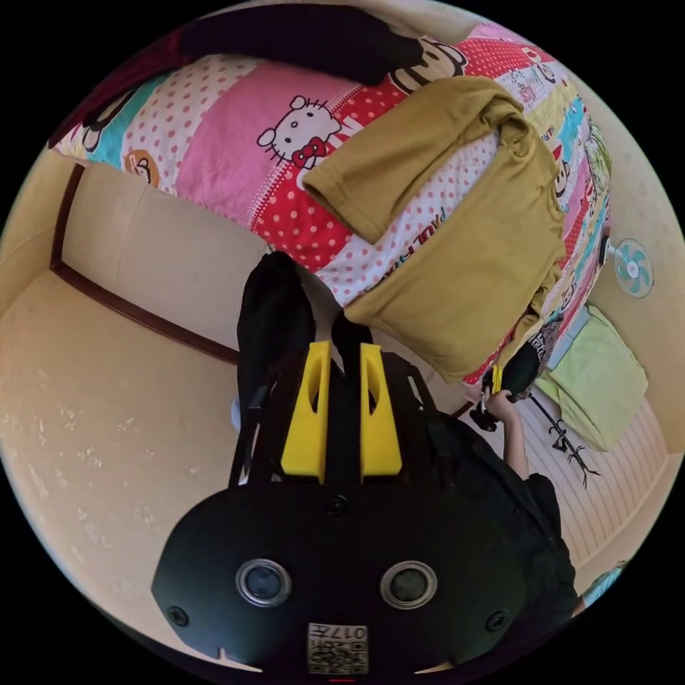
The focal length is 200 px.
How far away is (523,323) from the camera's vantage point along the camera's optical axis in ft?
1.58

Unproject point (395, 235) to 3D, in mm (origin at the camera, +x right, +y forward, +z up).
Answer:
(61, 216, 138)

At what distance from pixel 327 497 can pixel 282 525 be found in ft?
0.05

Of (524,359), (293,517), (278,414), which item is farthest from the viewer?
(524,359)

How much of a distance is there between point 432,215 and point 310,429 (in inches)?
11.06

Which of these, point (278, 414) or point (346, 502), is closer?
point (346, 502)

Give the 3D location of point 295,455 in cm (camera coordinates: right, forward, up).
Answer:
(-1.8, 6.4, -3.8)

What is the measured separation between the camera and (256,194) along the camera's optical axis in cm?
15.7

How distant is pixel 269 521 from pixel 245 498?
1.1 centimetres

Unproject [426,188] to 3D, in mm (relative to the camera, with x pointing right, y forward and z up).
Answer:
(103, 192, 203)

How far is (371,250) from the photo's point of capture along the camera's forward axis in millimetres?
227

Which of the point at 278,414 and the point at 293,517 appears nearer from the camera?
the point at 293,517

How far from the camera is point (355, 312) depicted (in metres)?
0.28

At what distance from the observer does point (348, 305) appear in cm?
28.2

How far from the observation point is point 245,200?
16.1cm

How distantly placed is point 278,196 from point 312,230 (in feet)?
0.17

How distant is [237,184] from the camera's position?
14.5 cm

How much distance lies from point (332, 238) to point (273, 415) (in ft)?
0.67

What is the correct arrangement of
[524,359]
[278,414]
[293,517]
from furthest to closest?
1. [524,359]
2. [278,414]
3. [293,517]

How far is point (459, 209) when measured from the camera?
220 millimetres

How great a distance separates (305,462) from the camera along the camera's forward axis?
63 millimetres

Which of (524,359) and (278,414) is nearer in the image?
(278,414)

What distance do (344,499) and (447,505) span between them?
3.1 cm
